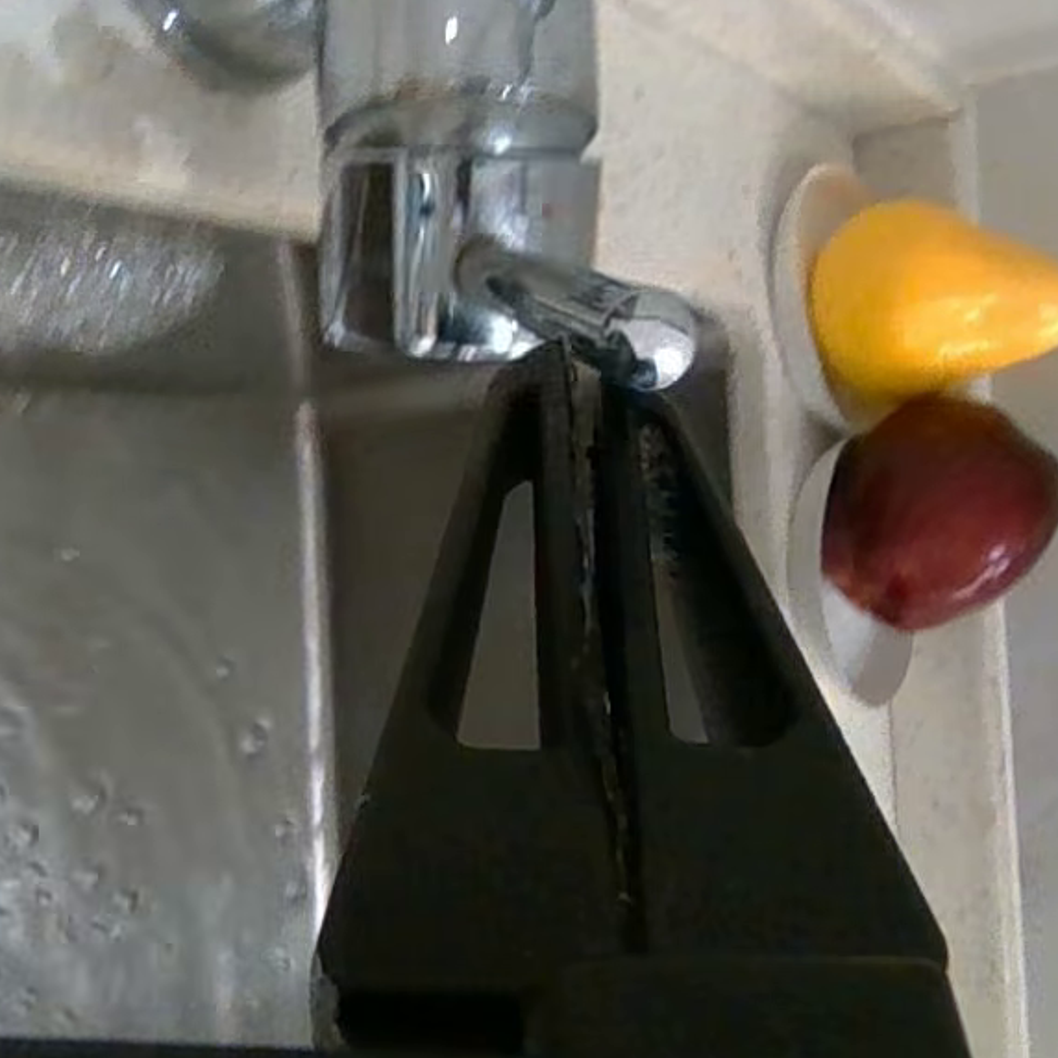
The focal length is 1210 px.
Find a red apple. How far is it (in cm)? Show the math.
Position in the image: (949, 487)
Opposite edges: (857, 604), (1011, 421)
Size in the image = √((1011 - 857)² + (604 - 421)²) = 239 px
True size ≈ 8.9 cm
Depth = focal length × true size / size in the image = 1210 × 8.9 / 239 = 45.1 cm
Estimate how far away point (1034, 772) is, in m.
0.50
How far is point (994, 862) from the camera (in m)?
0.50
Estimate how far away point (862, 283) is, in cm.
46.3
